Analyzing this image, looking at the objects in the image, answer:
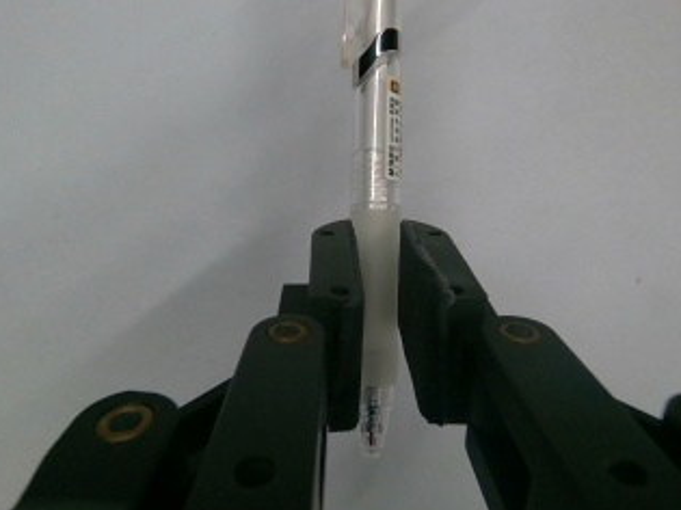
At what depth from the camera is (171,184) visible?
0.144 m

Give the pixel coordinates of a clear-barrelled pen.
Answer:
(379, 193)

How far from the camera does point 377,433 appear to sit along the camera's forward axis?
0.104 m

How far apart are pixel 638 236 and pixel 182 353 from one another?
152 millimetres

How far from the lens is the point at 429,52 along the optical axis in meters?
0.157

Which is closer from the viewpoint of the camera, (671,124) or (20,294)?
(20,294)

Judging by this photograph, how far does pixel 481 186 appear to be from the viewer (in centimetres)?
15.3

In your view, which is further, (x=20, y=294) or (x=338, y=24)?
(x=338, y=24)

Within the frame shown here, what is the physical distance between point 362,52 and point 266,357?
0.218ft

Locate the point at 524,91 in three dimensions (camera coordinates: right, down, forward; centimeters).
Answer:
(6.3, -5.6, 15.9)

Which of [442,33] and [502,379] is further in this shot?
[442,33]

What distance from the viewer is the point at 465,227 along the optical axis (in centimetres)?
15.0

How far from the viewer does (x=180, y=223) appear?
0.142m

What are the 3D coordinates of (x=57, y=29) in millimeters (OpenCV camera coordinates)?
(-89, -71, 147)

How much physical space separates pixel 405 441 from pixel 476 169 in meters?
0.089

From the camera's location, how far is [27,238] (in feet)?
0.451

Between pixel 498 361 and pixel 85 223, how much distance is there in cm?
12.5

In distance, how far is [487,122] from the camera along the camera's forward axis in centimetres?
15.6
